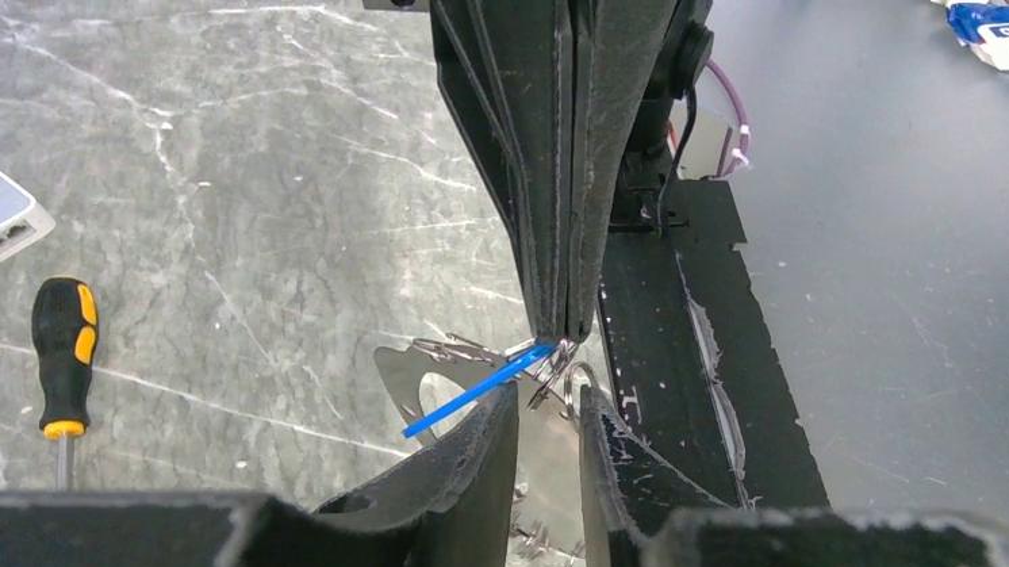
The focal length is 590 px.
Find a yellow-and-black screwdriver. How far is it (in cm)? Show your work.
Position in the image: (65, 321)
Endpoints: (61, 276), (71, 456)
Size in pixels = √((71 − 61)² + (456 − 276)²) = 180 px
Physical size ≈ 11.0 cm
Depth = focal length × physical size ÷ size in pixels = 590 × 11.0 ÷ 180 = 36.1 cm
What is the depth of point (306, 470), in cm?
33.6
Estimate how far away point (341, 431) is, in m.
0.35
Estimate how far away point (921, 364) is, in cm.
41.5
